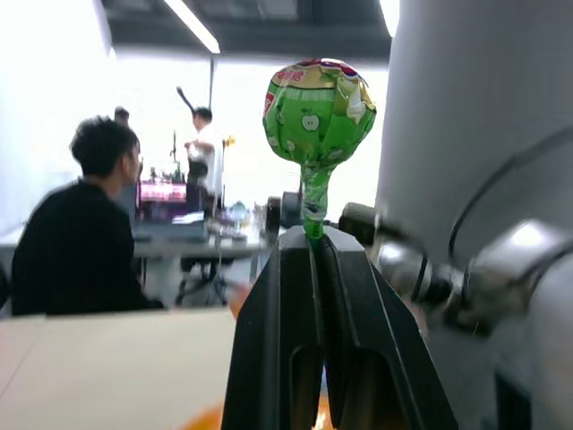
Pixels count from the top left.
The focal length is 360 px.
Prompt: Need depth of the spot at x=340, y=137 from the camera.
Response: Looks like 83 mm.

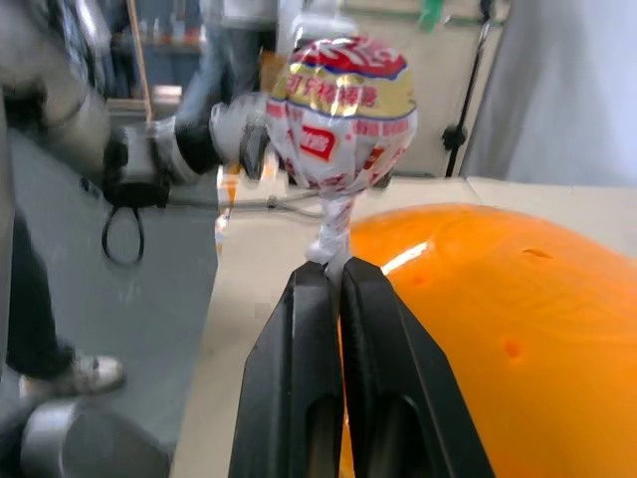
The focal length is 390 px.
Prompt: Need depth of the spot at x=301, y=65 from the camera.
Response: Looks like 88 mm.

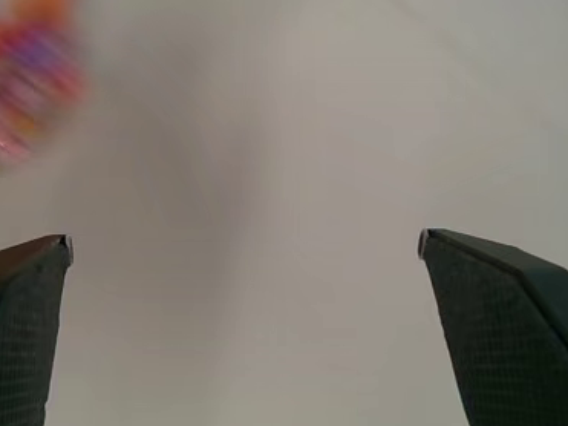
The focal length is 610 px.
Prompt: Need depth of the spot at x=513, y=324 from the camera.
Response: Looks like 78 mm.

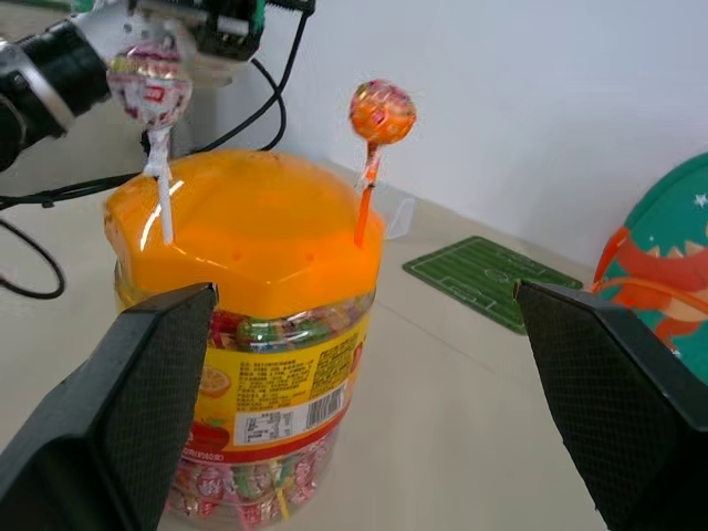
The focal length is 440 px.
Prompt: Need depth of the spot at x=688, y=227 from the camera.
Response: Looks like 493 mm.

